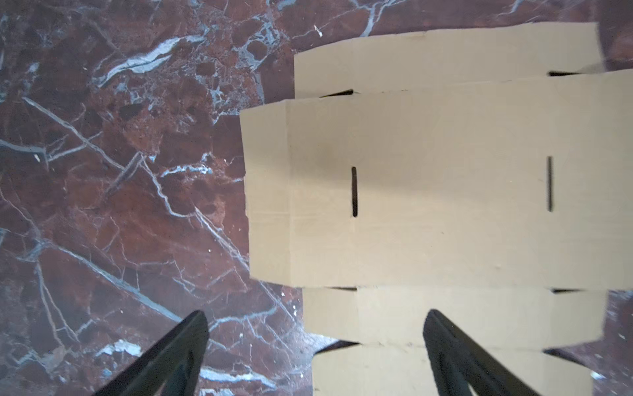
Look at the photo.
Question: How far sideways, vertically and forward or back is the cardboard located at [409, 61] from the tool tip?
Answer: 8.6 cm to the right, then 10.0 cm up, then 16.2 cm forward.

